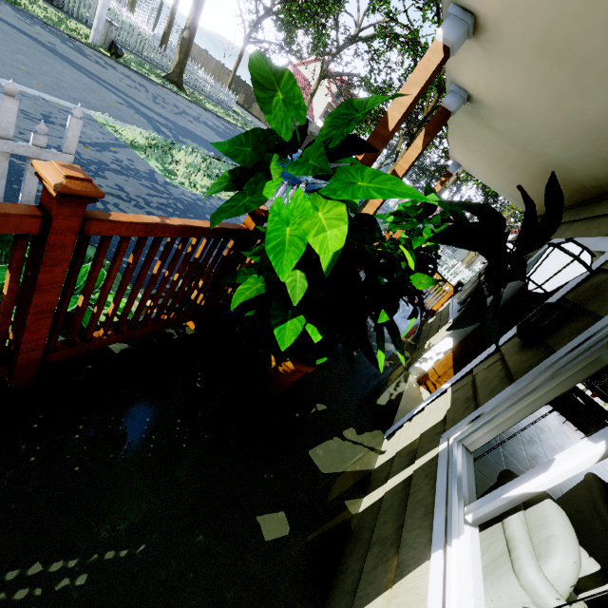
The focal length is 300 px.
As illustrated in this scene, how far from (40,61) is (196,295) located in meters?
8.81

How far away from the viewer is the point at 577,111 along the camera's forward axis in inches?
86.8

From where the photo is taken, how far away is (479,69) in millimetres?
2592

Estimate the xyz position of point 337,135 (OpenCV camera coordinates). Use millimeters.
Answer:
(131, -653, 1177)

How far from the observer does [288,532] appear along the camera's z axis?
163 cm

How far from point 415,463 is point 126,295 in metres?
2.73

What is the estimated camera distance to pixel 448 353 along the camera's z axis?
12.5 feet

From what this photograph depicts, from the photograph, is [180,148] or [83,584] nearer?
[83,584]

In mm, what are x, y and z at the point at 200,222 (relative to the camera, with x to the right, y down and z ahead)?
(-549, -433, 1619)

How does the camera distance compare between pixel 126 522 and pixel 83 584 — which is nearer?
pixel 83 584

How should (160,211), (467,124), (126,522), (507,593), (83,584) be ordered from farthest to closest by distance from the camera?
(160,211) → (467,124) → (507,593) → (126,522) → (83,584)

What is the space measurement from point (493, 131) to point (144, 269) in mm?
4032

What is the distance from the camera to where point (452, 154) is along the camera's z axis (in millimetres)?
5707

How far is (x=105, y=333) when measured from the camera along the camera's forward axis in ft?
5.41

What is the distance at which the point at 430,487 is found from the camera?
1.54 meters

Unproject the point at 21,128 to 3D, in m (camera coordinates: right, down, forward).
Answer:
(-3.79, -2.35, 4.08)

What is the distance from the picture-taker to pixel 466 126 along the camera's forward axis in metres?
3.96

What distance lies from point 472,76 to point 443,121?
1.72 feet

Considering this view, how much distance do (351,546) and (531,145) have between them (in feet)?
13.0

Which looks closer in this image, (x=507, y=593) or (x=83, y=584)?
(x=83, y=584)

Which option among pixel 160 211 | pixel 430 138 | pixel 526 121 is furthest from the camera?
pixel 160 211

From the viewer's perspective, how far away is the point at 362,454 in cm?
241

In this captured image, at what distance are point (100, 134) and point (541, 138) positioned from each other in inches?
264
